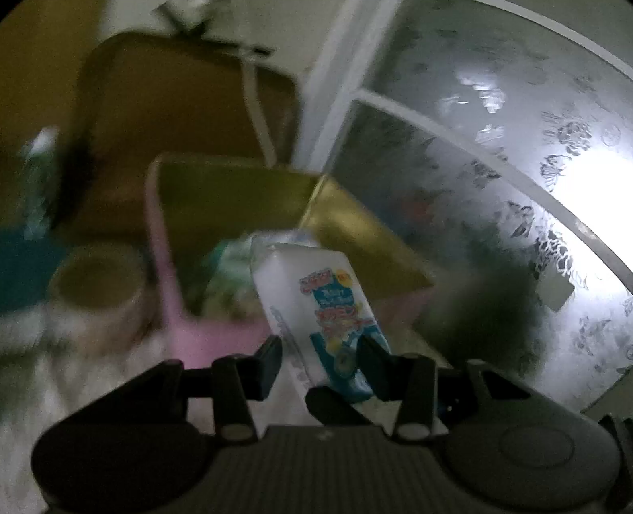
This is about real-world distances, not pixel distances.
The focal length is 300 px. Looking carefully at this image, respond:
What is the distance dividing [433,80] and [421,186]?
18.4 cm

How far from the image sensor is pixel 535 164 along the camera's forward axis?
1.061ft

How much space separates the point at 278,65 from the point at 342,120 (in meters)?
0.160

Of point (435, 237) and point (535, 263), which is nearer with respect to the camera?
point (535, 263)

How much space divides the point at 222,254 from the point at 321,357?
214mm

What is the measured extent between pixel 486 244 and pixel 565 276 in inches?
5.30

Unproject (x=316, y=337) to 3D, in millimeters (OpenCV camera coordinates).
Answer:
(0, 38, 139)

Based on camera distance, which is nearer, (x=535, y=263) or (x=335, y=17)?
(x=535, y=263)

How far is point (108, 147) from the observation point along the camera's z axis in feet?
1.022

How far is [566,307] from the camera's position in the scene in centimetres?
32.0

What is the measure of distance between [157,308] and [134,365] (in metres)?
0.066

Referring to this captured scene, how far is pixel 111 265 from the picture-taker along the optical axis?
20.0 centimetres

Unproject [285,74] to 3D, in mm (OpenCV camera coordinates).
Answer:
(-53, -301, 425)

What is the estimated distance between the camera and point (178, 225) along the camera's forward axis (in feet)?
1.259

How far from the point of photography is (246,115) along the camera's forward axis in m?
0.416

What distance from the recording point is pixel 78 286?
17.1 cm

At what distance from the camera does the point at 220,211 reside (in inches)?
17.44

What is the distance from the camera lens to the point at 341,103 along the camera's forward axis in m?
0.512

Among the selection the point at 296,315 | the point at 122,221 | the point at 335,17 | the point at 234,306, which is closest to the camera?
the point at 296,315

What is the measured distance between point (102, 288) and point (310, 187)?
0.393 metres

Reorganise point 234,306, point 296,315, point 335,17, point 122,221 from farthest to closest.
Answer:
point 335,17
point 122,221
point 234,306
point 296,315

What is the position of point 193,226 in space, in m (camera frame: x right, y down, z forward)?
(-0.172, -0.044, 0.397)

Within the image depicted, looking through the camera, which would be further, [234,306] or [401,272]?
[401,272]
